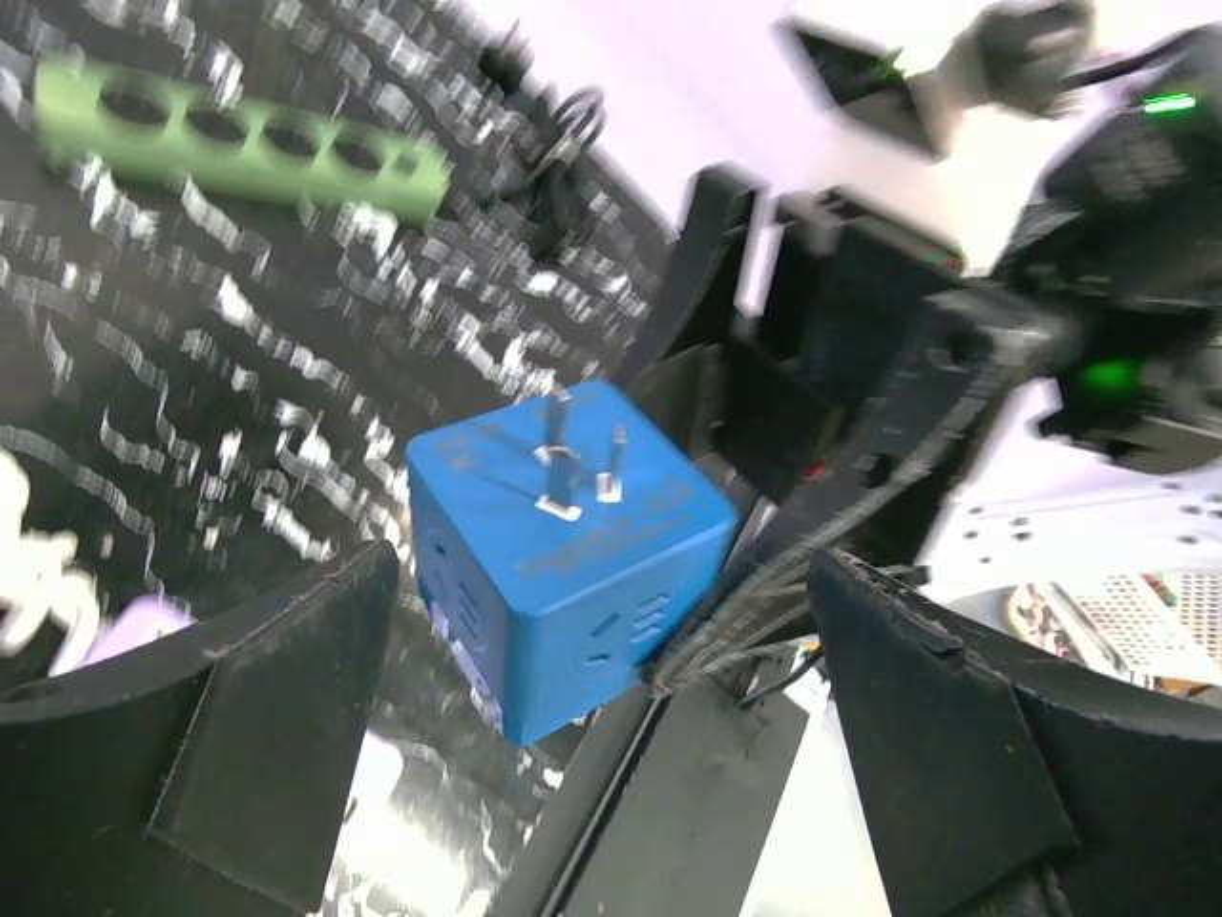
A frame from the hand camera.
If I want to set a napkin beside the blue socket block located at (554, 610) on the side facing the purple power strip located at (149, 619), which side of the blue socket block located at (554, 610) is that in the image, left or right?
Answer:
left
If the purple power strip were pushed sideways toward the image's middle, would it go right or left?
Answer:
right
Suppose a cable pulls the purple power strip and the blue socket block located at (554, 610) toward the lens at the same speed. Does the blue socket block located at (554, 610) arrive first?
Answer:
yes
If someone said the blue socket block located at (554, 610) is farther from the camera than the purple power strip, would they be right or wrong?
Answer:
wrong
